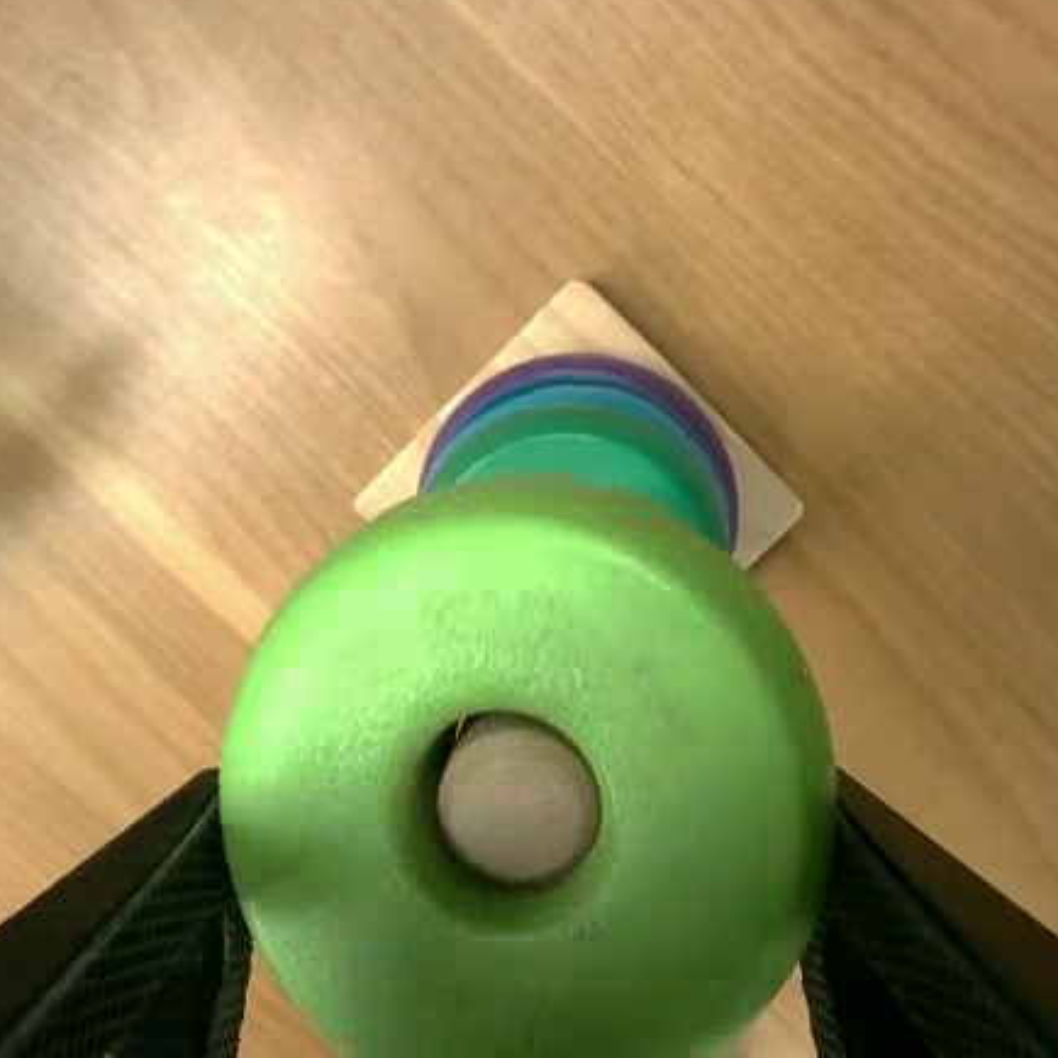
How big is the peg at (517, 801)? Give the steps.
Real span ~ 1.5 cm
Endpoints: (444, 765), (594, 840)
Span in the image = sqrt((594 - 444)**2 + (840 - 765)**2) = 168 px
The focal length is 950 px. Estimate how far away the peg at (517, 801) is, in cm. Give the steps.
Distance from the camera = focal length * real span / span in the image = 950 * 1.5 / 168 = 8.5 cm
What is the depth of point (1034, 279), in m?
0.248
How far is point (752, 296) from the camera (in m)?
0.253
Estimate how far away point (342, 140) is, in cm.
25.3
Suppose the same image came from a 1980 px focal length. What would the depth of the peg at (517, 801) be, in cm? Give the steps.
Distance from the camera = focal length * real span / span in the image = 1980 * 1.5 / 168 = 17.7 cm
